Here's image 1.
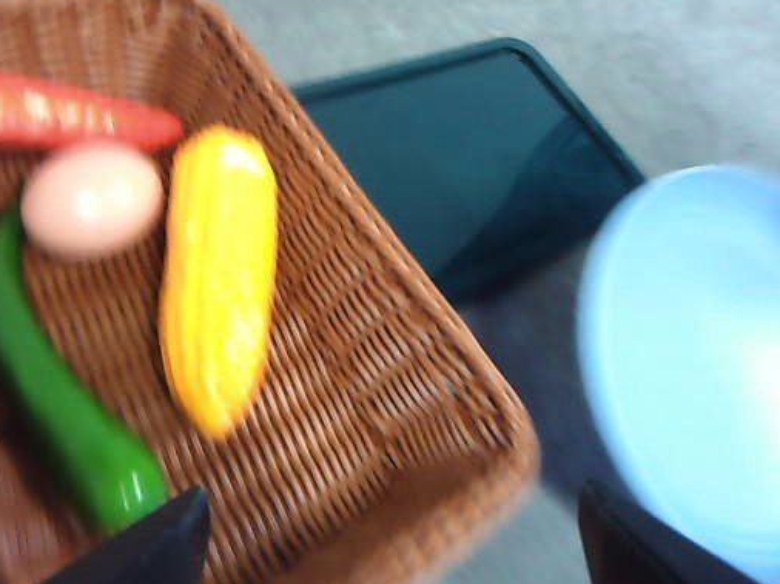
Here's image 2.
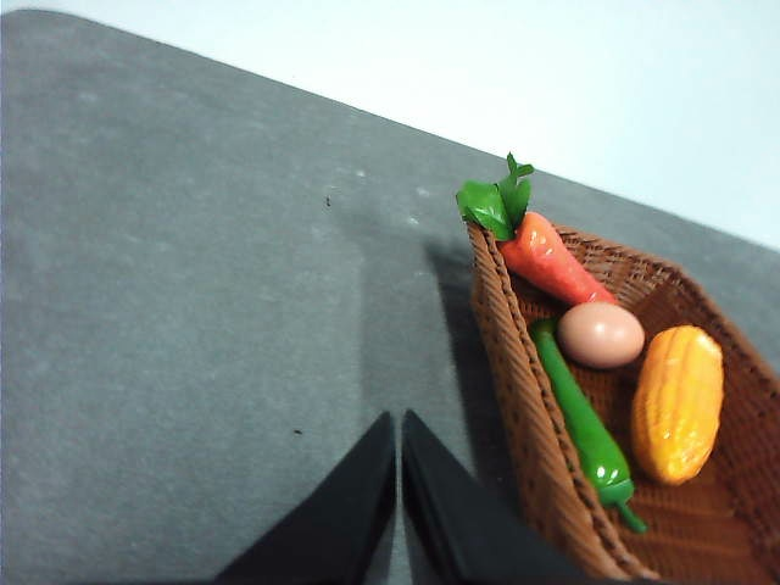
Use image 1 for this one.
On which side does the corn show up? left
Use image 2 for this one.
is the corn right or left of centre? right
